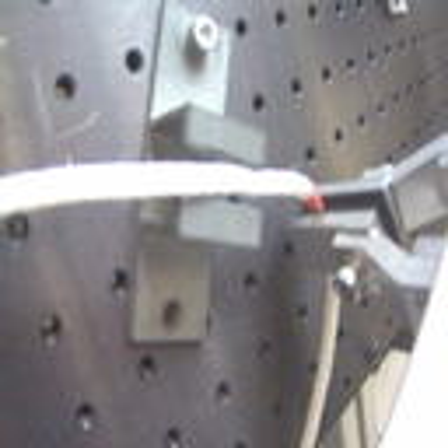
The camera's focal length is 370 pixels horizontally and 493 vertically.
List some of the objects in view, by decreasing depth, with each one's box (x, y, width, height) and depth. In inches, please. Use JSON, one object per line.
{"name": "silver metal screw", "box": [364, 340, 18, 24], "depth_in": 8.1}
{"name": "silver metal screw", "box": [192, 14, 28, 38], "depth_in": 4.9}

